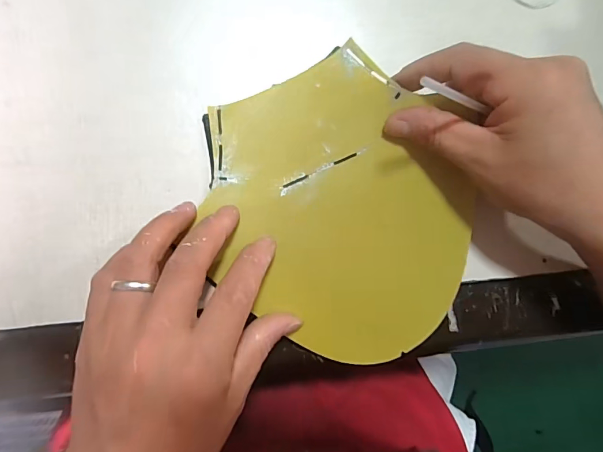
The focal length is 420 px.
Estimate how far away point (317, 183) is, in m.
0.243
